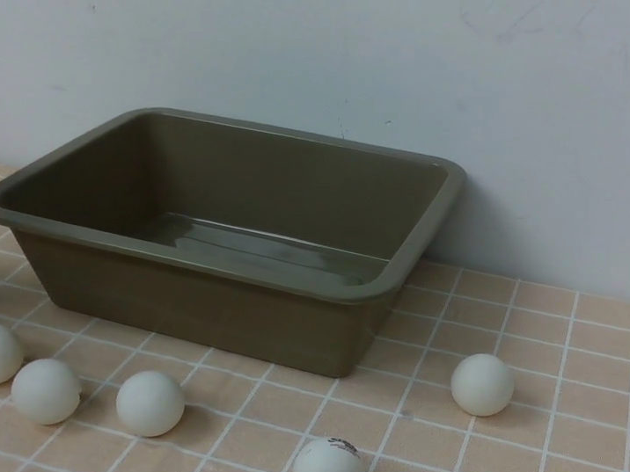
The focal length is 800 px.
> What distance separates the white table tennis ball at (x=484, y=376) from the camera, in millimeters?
503 millimeters.
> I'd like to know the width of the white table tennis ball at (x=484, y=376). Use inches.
1.6 inches.
